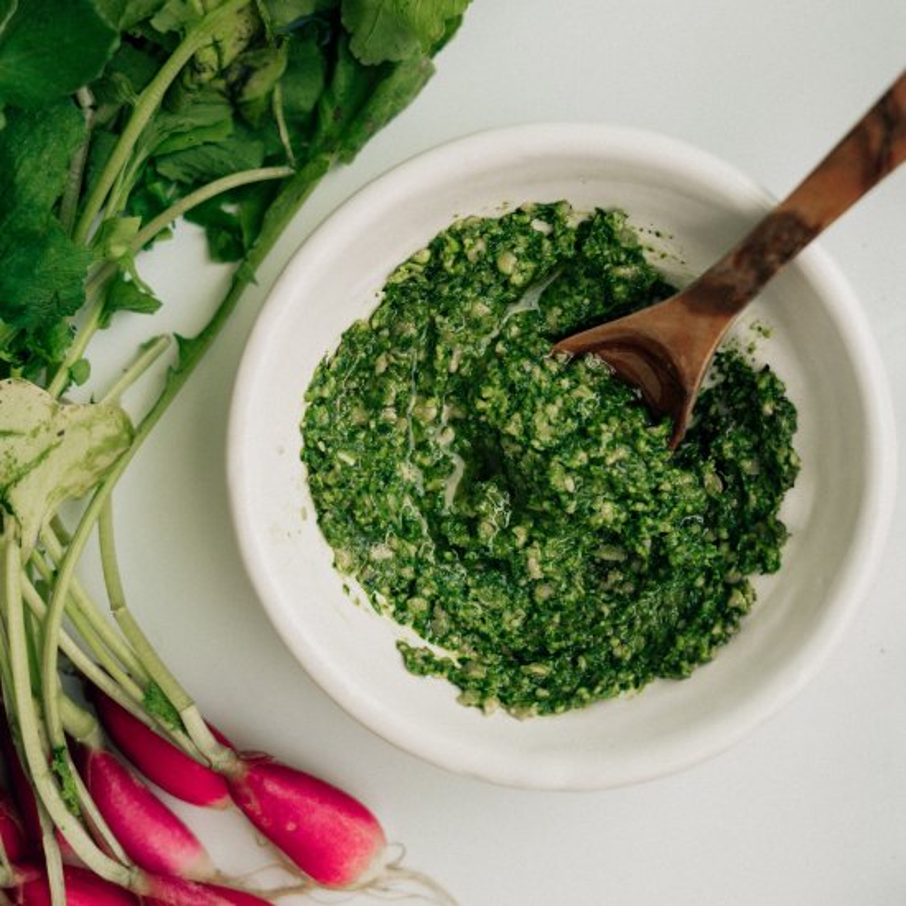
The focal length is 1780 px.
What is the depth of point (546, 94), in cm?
46.0
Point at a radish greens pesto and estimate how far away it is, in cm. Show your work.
Position in the image: (539, 470)
Endpoints: (396, 272), (687, 672)
Size in the image = √((687 - 396)² + (672 - 272)²) = 495 px
Actual size ≈ 12.5 cm
Distance = focal length × actual size / size in the image = 1780 × 12.5 / 495 = 44.9 cm
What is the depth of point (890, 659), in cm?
46.9
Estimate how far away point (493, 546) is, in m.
0.453
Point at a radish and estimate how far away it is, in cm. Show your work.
Position in the image: (308, 821)
Endpoints: (236, 768), (373, 867)
Size in the image = √((373 - 236)² + (867 - 768)²) = 169 px
Actual size ≈ 4.4 cm
Distance = focal length × actual size / size in the image = 1780 × 4.4 / 169 = 46.3 cm
